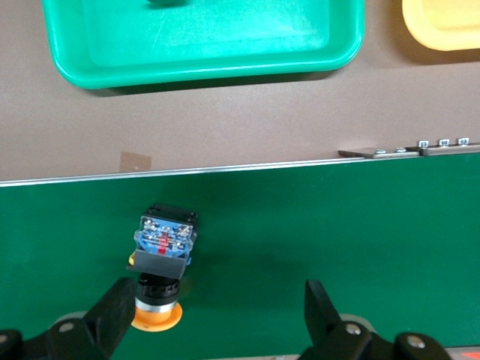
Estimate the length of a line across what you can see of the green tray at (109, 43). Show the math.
Physical span ≈ 24.8 cm
Edges: (49, 44), (360, 44)
Apparent span = 360 - 49 = 311 px
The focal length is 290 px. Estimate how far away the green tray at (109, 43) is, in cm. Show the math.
Depth = focal length · physical span / apparent span = 290 · 24.8 / 311 = 23.1 cm
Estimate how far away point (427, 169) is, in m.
0.199
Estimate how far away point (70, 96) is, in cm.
26.2
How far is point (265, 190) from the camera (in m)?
0.202
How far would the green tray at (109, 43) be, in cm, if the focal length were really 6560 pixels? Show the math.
Depth = focal length · physical span / apparent span = 6560 · 24.8 / 311 = 523.1 cm
